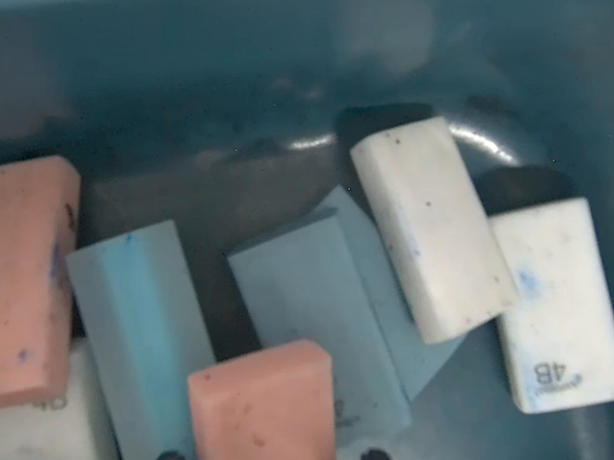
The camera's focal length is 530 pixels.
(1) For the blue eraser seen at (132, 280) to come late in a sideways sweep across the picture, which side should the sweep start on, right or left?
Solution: right
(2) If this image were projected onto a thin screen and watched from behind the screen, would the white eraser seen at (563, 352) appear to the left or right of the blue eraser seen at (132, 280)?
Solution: left
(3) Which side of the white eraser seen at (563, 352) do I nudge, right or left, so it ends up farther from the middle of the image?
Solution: left
